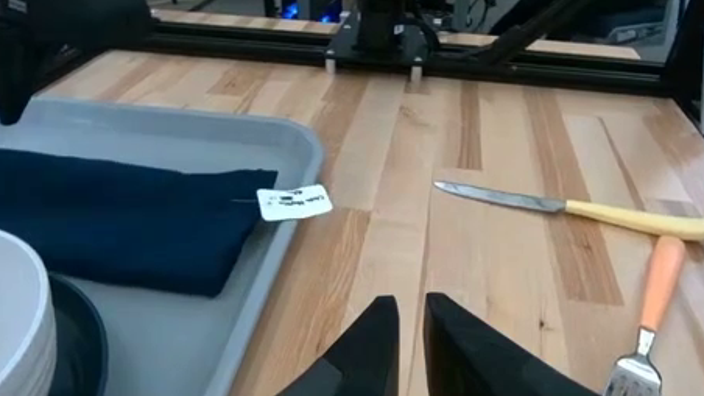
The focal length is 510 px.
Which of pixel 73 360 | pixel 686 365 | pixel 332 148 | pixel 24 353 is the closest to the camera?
pixel 24 353

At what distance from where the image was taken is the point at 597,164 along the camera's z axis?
1.531ft

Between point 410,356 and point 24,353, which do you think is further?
point 410,356

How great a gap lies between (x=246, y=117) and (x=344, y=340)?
42.3 centimetres

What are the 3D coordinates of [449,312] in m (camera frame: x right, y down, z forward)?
(0.018, 0.021, 0.093)

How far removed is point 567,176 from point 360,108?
227mm

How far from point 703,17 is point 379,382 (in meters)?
0.649

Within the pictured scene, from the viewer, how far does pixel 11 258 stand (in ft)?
0.766

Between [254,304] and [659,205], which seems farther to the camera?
[659,205]

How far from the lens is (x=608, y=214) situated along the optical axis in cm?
38.7

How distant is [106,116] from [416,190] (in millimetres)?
305

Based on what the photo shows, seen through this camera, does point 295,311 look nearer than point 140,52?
Yes

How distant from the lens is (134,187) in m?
0.390

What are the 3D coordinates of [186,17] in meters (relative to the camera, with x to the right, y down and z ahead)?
(-0.251, -0.272, 0.790)

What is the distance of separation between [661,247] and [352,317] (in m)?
0.239

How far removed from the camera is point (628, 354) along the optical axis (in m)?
0.285

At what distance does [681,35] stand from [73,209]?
636 mm

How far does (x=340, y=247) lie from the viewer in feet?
1.195

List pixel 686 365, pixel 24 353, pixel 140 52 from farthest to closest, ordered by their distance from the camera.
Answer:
pixel 140 52, pixel 686 365, pixel 24 353

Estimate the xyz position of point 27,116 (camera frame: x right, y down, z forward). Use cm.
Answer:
(-31.1, -7.8, 49.7)

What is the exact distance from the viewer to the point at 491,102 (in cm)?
57.6

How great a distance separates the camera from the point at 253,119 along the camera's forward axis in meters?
0.478

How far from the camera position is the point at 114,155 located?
18.08 inches
